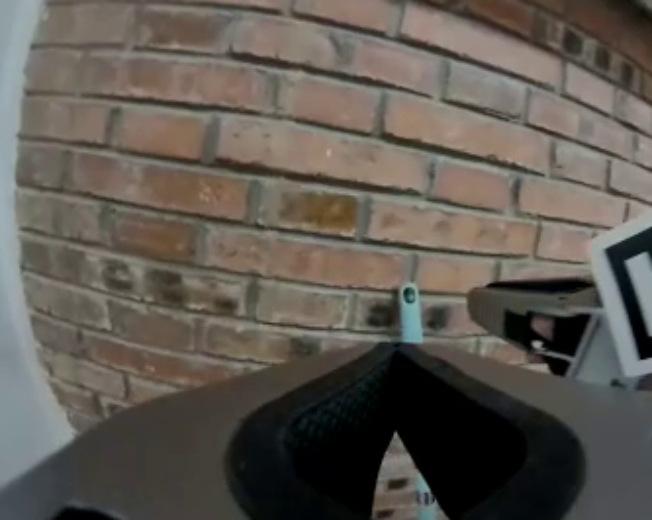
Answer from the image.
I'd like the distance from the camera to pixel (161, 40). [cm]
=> 25.8 centimetres.
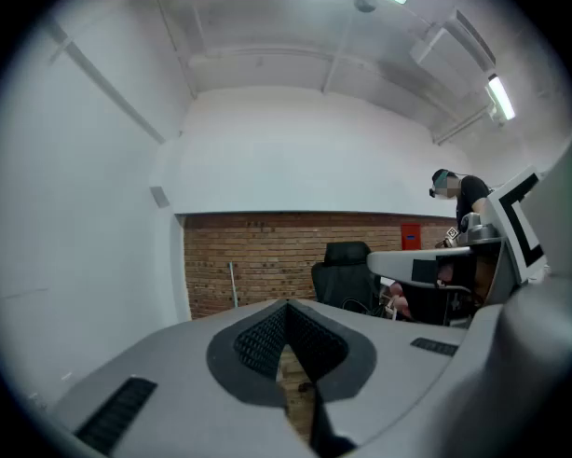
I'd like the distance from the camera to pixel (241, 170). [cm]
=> 123.0 centimetres.
